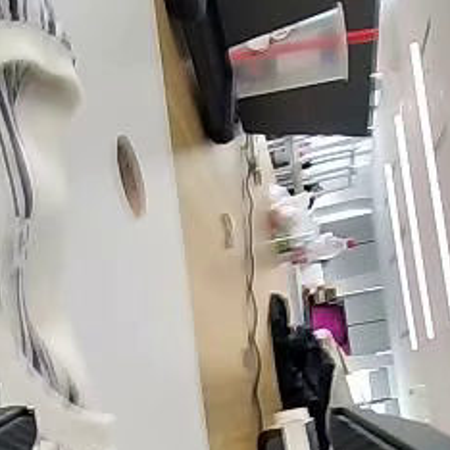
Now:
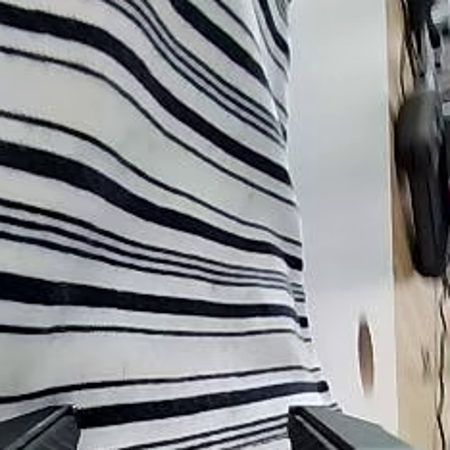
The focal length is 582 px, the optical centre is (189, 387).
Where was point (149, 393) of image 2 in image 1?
moved
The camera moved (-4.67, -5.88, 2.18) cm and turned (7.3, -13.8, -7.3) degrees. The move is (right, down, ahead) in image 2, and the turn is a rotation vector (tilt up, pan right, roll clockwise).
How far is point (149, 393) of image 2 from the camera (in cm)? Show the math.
In image 1: it moved, so can't triangulate
Depth ≈ 13.2 cm
